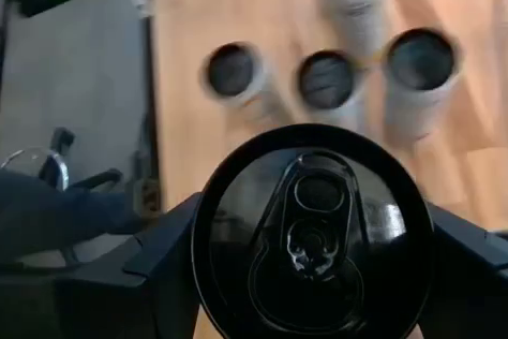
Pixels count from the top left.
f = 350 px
vertical offset, wrist-cam image, gripper line to the white can located at (419, 59) -> Up 0.024 meters
How far off is the white can located at (419, 59) from whoever took this picture? -> Around 0.269 meters
Is the white can located at (419, 59) to the gripper's left or to its right? -> Right
